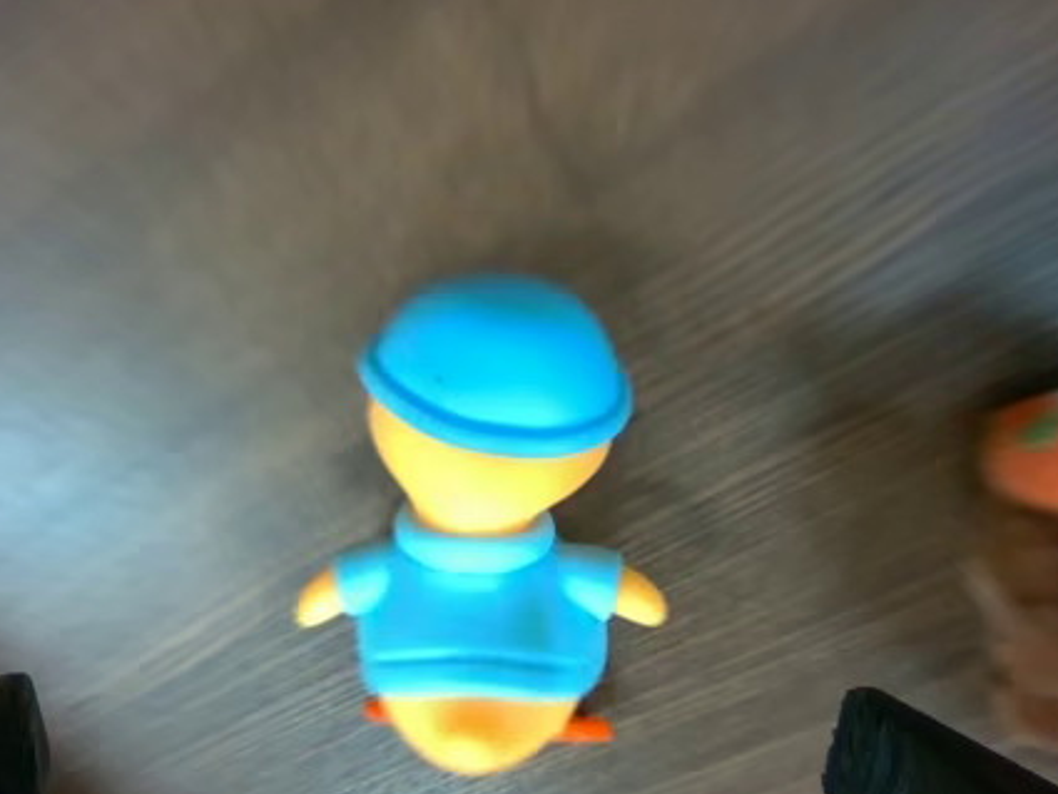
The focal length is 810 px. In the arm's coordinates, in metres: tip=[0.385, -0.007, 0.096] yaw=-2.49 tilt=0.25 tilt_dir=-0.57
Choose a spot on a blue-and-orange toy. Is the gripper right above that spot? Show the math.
Blue-and-orange toy: at (484, 601)
Where the gripper would land: (482, 528)
Gap right in the picture ~ 0.001 m
Gap up in the picture ~ -0.013 m
Picture right, in the arm's axes = (cos(yaw), sin(yaw)) = (cos(-2.49), sin(-2.49)) = (-0.795, -0.606)
Picture up, in the arm's axes = (-sin(yaw), cos(yaw)) = (0.606, -0.795)
Move = gap right * picture right + gap up * picture up = 0.001 * (-0.795, -0.606) + (-0.013) * (0.606, -0.795) = (-0.009, 0.010) m
Target = tip + move = (0.385, -0.007) + (-0.009, 0.010) = (0.376, 0.003) m
Distance to move = sqrt((-0.009)**2 + 0.010**2) = 0.013 m
Lined up (within 0.02 m)? 0.013 < 0.02, so yes
